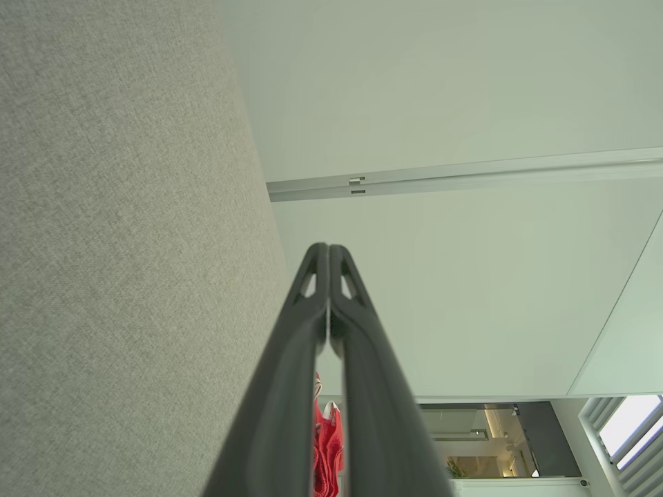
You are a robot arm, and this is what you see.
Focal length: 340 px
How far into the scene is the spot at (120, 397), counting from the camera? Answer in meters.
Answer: 0.161 m.
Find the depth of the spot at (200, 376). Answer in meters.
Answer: 0.224 m.
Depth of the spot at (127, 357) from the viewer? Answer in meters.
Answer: 0.164 m.
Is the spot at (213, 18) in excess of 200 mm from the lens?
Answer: Yes.
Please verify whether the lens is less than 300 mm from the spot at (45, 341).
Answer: Yes.
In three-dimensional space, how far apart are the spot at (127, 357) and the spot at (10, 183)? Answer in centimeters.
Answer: 9.7 cm.
